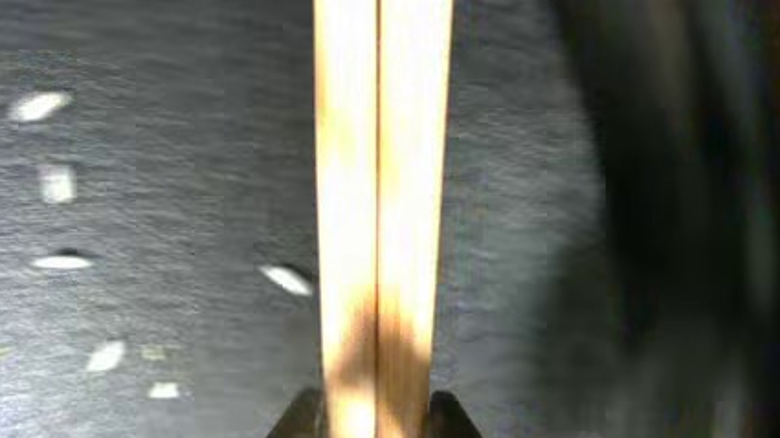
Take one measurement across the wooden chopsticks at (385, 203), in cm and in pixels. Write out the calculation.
True size ~ 1.7 cm
Edges: (316, 203), (441, 203)
Size in the image = 441 - 316 = 125 px
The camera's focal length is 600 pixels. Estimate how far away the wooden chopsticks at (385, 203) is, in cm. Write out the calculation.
Depth = focal length * true size / size in the image = 600 * 1.7 / 125 = 8.2 cm
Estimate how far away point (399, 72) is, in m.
0.078
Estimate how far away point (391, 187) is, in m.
0.081
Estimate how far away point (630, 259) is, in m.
0.102
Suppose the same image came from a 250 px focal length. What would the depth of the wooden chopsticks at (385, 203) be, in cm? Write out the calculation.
Depth = focal length * true size / size in the image = 250 * 1.7 / 125 = 3.4 cm
